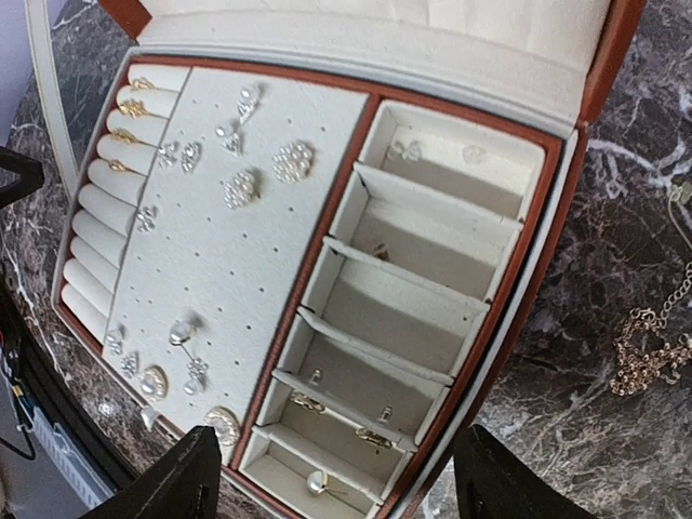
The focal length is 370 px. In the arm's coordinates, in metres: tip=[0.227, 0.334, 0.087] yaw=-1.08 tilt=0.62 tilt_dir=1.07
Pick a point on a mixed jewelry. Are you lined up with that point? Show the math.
Mixed jewelry: at (240, 190)
Going straight down, the gripper lands at: (358, 425)
Offset right in the picture ≈ -0.042 m
Offset up in the picture ≈ 0.078 m
Picture right, in the arm's axes = (cos(yaw), sin(yaw)) = (cos(-1.08), sin(-1.08)) = (0.471, -0.882)
Picture up, in the arm's axes = (-sin(yaw), cos(yaw)) = (0.882, 0.471)
Move = offset right × picture right + offset up × picture up = -0.042 × (0.471, -0.882) + 0.078 × (0.882, 0.471) = (0.049, 0.074) m
New position = tip + move = (0.227, 0.334) + (0.049, 0.074) = (0.276, 0.408) m
Length of the move = √(0.049² + 0.074²) = 0.089 m
Lined up (within 0.02 m)? 0.089 ≥ 0.02, so no
